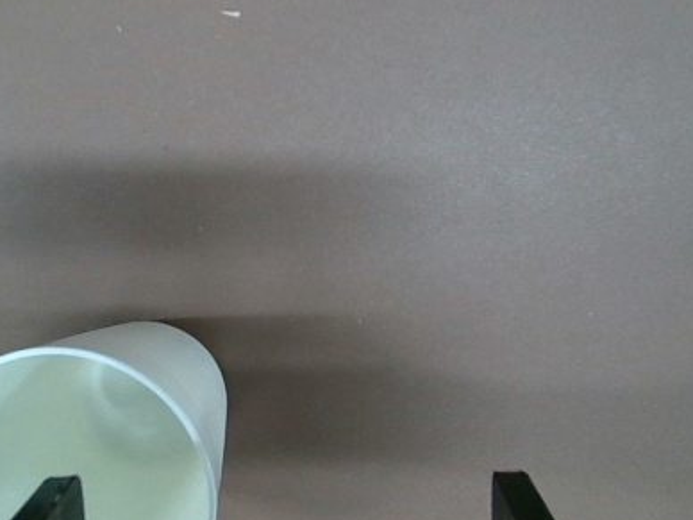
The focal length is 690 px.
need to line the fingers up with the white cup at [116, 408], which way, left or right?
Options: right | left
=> left
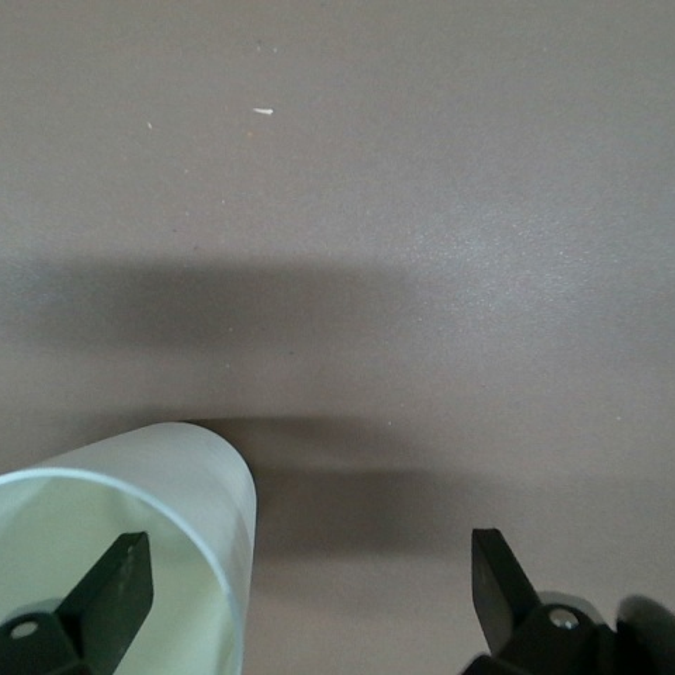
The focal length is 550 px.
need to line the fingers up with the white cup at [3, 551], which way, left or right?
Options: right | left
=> left
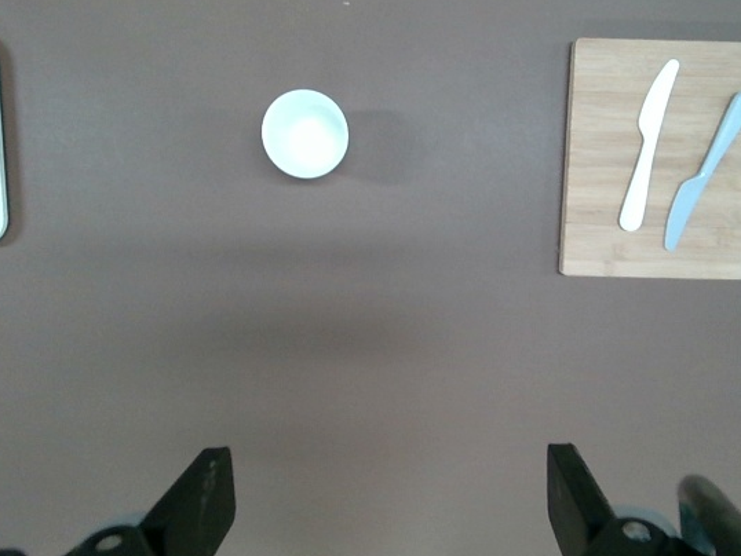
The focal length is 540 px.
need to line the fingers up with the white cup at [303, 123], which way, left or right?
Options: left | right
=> left
